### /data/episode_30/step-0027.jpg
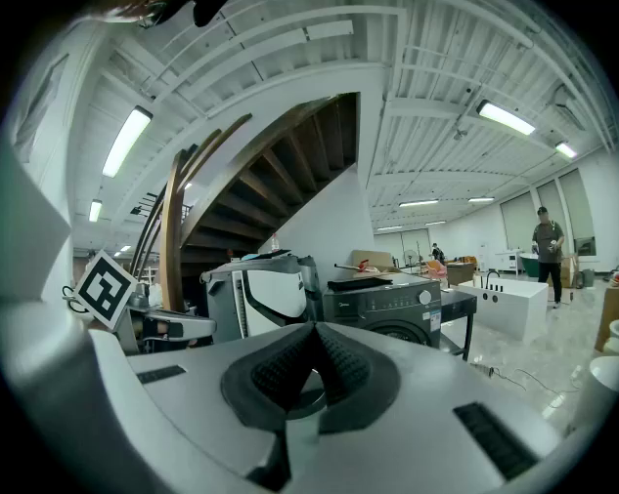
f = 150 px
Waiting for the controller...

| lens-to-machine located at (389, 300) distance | 2 feet |
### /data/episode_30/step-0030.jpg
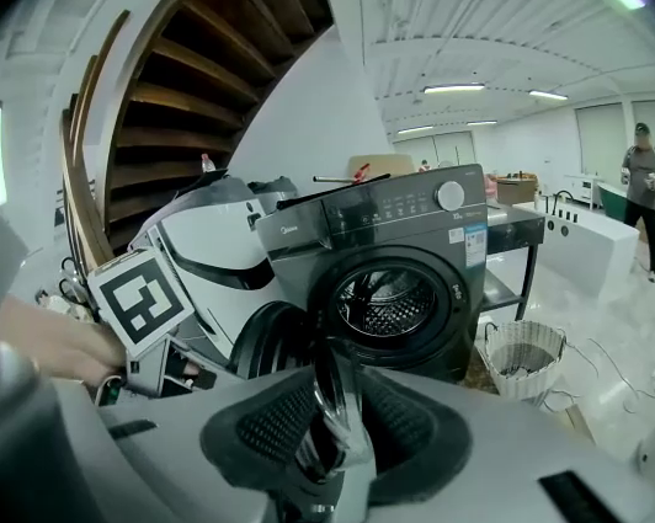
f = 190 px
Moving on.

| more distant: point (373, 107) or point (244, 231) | point (373, 107) |
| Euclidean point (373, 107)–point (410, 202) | 7 feet |
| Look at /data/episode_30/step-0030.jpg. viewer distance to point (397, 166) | 6 feet |
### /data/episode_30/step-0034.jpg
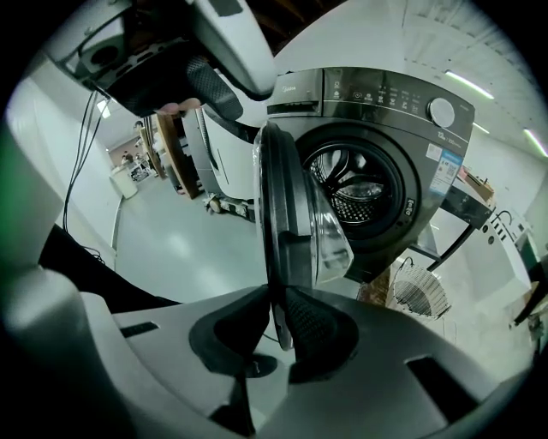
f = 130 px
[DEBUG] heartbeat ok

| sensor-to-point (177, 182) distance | 6 feet |
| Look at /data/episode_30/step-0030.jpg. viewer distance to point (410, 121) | 14 feet |
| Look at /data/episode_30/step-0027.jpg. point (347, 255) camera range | 8 feet |
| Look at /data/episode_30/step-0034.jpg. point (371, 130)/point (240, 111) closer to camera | point (371, 130) |
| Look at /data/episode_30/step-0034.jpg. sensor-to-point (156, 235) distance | 4 feet |
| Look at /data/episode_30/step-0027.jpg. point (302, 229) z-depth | 8 feet |
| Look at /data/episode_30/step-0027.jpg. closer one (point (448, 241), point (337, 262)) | point (337, 262) |
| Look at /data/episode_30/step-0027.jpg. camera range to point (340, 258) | 8 feet |
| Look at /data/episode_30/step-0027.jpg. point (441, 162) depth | 8 feet |
